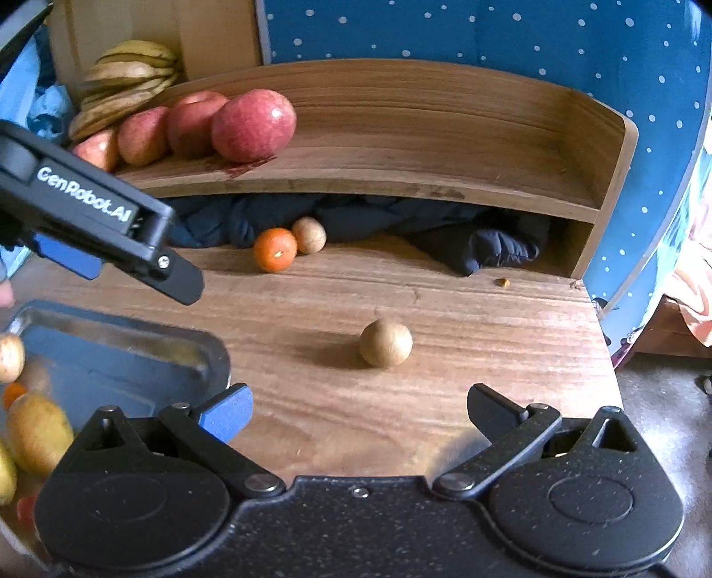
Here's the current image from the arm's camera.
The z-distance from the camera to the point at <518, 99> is 22.9 centimetres.
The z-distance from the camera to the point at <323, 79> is 25.0 centimetres.
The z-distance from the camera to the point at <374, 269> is 25.0 centimetres.
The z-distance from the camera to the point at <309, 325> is 21.7 centimetres.
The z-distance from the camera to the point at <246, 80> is 25.5 centimetres.
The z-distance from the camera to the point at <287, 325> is 21.7 centimetres.
